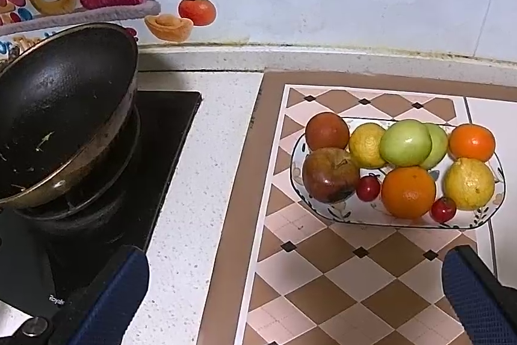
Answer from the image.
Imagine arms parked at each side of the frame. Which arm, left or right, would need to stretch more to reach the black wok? right
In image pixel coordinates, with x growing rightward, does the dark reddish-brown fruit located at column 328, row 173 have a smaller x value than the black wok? no
